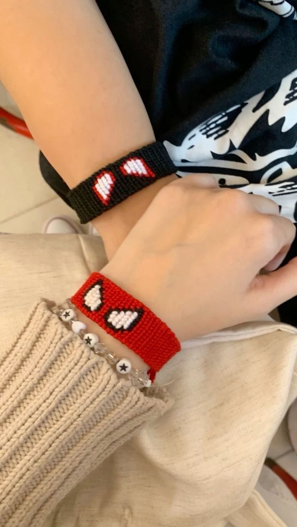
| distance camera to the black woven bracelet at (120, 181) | 34 centimeters |
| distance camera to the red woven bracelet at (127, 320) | 32 centimeters |
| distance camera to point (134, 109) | 35 centimeters |
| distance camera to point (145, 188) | 35 centimeters |
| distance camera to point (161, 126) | 39 centimeters |
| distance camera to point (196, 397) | 35 centimeters |
